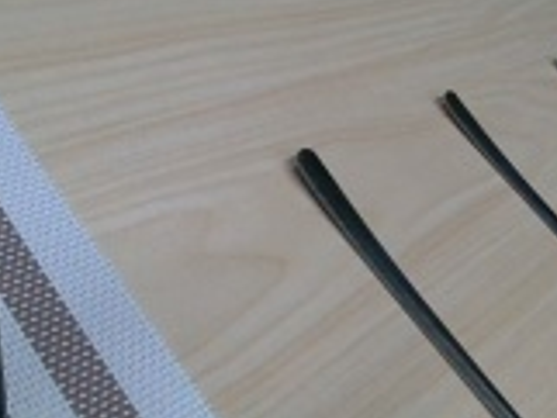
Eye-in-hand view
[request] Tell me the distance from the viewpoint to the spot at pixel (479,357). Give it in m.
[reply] 0.209 metres
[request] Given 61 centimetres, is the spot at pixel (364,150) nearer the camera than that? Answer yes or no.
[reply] Yes
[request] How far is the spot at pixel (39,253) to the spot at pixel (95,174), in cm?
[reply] 2.9 centimetres
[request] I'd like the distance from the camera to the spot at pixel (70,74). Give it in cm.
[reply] 21.0 centimetres
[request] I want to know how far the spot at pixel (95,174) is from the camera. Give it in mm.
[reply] 192 millimetres
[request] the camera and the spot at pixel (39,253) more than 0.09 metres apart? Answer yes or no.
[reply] Yes
